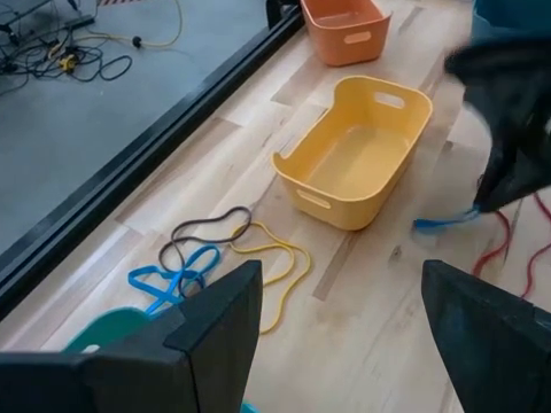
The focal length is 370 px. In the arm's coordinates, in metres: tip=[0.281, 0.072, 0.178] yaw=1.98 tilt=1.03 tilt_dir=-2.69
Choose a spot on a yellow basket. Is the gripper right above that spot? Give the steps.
Yellow basket: pixel (341, 171)
Going straight down, the gripper lands at: (345, 409)
Gap right in the image ~ 0.009 m
Gap up in the image ~ 0.217 m
Image right, in the arm's axes = (cos(yaw), sin(yaw)) = (cos(1.98), sin(1.98)) = (-0.398, 0.917)
Image up, in the arm's axes = (-sin(yaw), cos(yaw)) = (-0.917, -0.398)
Move = gap right * image right + gap up * image up = 0.009 * (-0.398, 0.917) + 0.217 * (-0.917, -0.398) = (-0.203, -0.078) m
Target = tip + move = (0.281, 0.072) + (-0.203, -0.078) = (0.078, -0.006) m
Distance to move = sqrt((-0.203)**2 + (-0.078)**2) = 0.217 m
Lined up (within 0.02 m)? 0.217 >= 0.02, so no
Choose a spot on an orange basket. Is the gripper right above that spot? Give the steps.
Orange basket: pixel (343, 51)
Going straight down, the gripper lands at: (345, 409)
Gap right in the image ~ 0.023 m
Gap up in the image ~ 0.403 m
Image right, in the arm's axes = (cos(yaw), sin(yaw)) = (cos(1.98), sin(1.98)) = (-0.398, 0.917)
Image up, in the arm's axes = (-sin(yaw), cos(yaw)) = (-0.917, -0.398)
Move = gap right * image right + gap up * image up = 0.023 * (-0.398, 0.917) + 0.403 * (-0.917, -0.398) = (-0.379, -0.139) m
Target = tip + move = (0.281, 0.072) + (-0.379, -0.139) = (-0.098, -0.067) m
Distance to move = sqrt((-0.379)**2 + (-0.139)**2) = 0.404 m
Lined up (within 0.02 m)? 0.404 >= 0.02, so no
